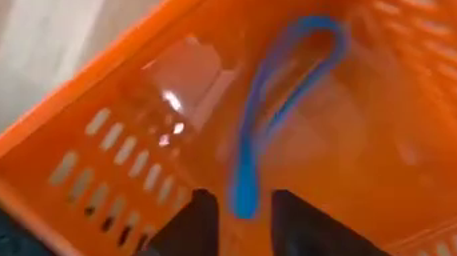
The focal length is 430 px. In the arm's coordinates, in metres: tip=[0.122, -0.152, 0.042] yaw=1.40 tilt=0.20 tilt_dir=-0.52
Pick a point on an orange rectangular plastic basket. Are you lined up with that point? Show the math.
Orange rectangular plastic basket: pixel (410, 148)
Spot straight below the gripper: (244, 109)
Offset right in the image ≈ 0.061 m
Offset up in the image ≈ -0.013 m
Image right, in the arm's axes = (cos(yaw), sin(yaw)) = (cos(1.40), sin(1.40)) = (0.170, 0.985)
Image up, in the arm's axes = (-sin(yaw), cos(yaw)) = (-0.985, 0.170)
Move = offset right * image right + offset up * image up = 0.061 * (0.170, 0.985) + (-0.013) * (-0.985, 0.170) = (0.023, 0.058) m
Target = tip + move = (0.122, -0.152) + (0.023, 0.058) = (0.145, -0.094) m
Length of the move = sqrt(0.023^2 + 0.058^2) = 0.062 m
Lined up (within 0.02 m)? 0.062 >= 0.02, so no
